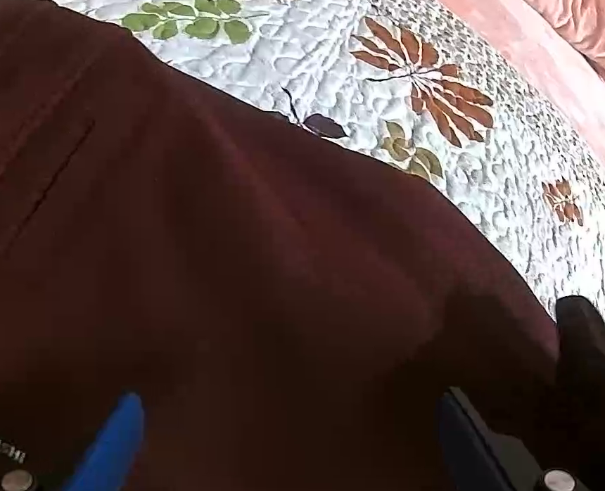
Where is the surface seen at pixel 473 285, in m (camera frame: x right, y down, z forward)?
(0.098, 0.022, 0.235)

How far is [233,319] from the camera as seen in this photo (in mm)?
162

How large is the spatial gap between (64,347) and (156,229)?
57mm

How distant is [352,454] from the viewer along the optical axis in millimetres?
160

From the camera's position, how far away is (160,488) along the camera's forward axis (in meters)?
0.124

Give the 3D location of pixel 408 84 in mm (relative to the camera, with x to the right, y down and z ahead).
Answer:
(91, -140, 349)

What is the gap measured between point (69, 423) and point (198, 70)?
0.204 m

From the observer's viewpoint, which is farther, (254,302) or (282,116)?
(282,116)

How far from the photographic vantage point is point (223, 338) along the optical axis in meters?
0.157

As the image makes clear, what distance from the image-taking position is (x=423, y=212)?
239 mm

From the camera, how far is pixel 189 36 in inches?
9.91

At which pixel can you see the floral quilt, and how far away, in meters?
(286,27), 0.303 meters

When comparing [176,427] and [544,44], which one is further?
[544,44]

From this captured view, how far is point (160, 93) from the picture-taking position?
18.4 centimetres

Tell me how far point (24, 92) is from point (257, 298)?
0.451ft

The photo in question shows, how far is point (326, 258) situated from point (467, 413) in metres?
0.110

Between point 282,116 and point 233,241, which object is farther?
point 282,116

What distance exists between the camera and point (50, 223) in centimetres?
14.1
